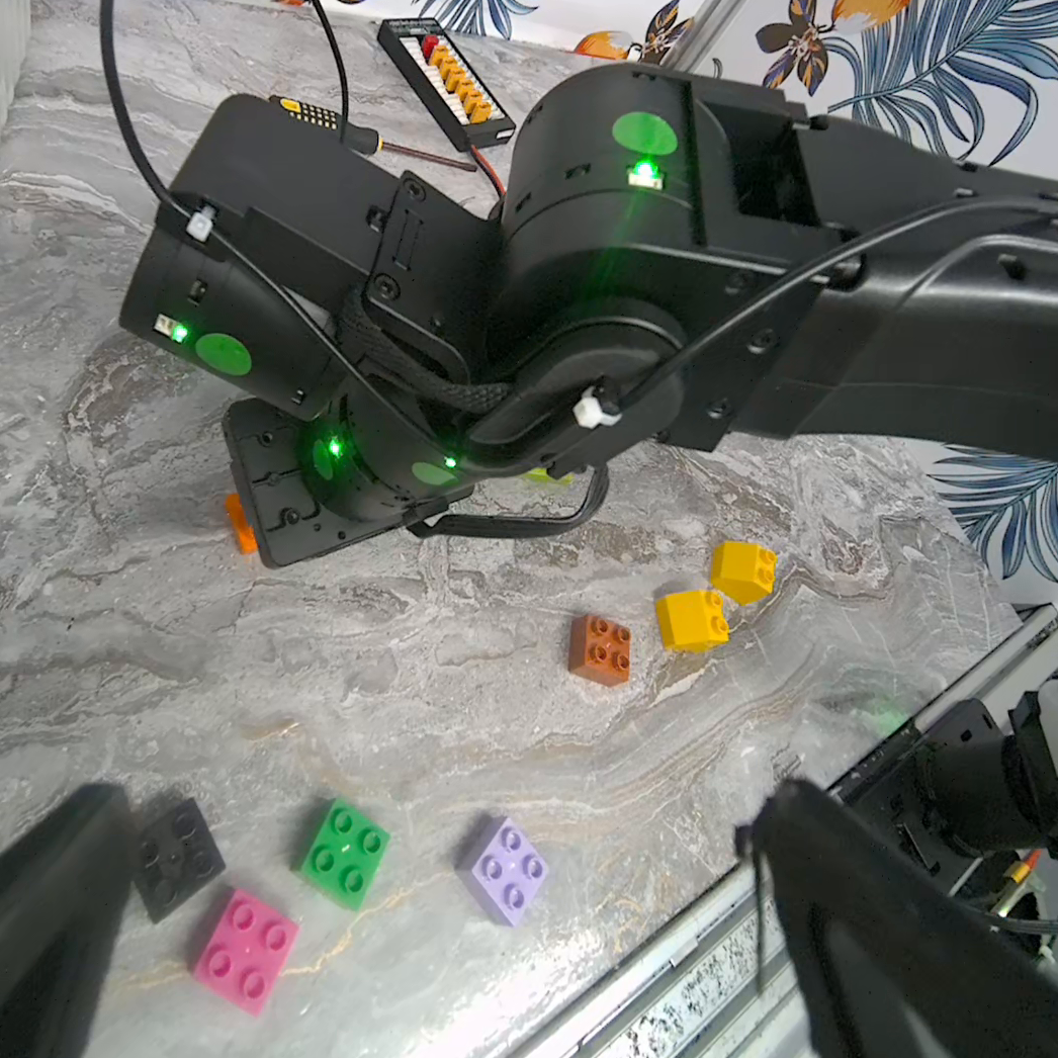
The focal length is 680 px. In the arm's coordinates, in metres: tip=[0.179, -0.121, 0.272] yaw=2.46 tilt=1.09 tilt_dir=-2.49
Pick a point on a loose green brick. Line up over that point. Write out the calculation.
Loose green brick: pixel (346, 852)
Where the gripper would land: (213, 875)
Offset right in the image ≈ 0.057 m
Offset up in the image ≈ 0.009 m
Image right, in the arm's axes = (cos(yaw), sin(yaw)) = (cos(2.46), sin(2.46)) = (-0.777, 0.630)
Image up, in the arm's axes = (-sin(yaw), cos(yaw)) = (-0.630, -0.777)
Move = offset right × image right + offset up × image up = 0.057 × (-0.777, 0.630) + 0.009 × (-0.630, -0.777) = (-0.050, 0.029) m
Target = tip + move = (0.179, -0.121) + (-0.050, 0.029) = (0.129, -0.092) m
Length of the move = √((-0.050)² + 0.029²) = 0.058 m
Lined up to begin with (within 0.02 m)? 0.058 ≥ 0.02, so no
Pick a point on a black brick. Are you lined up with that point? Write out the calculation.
Black brick: pixel (178, 858)
Where the gripper would land: (213, 875)
Offset right in the image ≈ -0.015 m
Offset up in the image ≈ 0.006 m
Image right, in the arm's axes = (cos(yaw), sin(yaw)) = (cos(2.46), sin(2.46)) = (-0.777, 0.630)
Image up, in the arm's axes = (-sin(yaw), cos(yaw)) = (-0.630, -0.777)
Move = offset right × image right + offset up × image up = -0.015 × (-0.777, 0.630) + 0.006 × (-0.630, -0.777) = (0.008, -0.014) m
Target = tip + move = (0.179, -0.121) + (0.008, -0.014) = (0.187, -0.135) m
Length of the move = √(0.008² + (-0.014)²) = 0.016 m
Lined up (within 0.02 m)? 0.016 < 0.02, so yes
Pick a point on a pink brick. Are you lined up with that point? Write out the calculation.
Pink brick: pixel (244, 950)
Where the gripper would land: (213, 875)
Offset right in the image ≈ 0.017 m
Offset up in the image ≈ -0.025 m
Image right, in the arm's axes = (cos(yaw), sin(yaw)) = (cos(2.46), sin(2.46)) = (-0.777, 0.630)
Image up, in the arm's axes = (-sin(yaw), cos(yaw)) = (-0.630, -0.777)
Move = offset right × image right + offset up × image up = 0.017 × (-0.777, 0.630) + (-0.025) × (-0.630, -0.777) = (0.003, 0.030) m
Target = tip + move = (0.179, -0.121) + (0.003, 0.030) = (0.182, -0.091) m
Length of the move = √(0.003² + 0.030²) = 0.030 m
Lined up (within 0.02 m)? 0.030 ≥ 0.02, so no
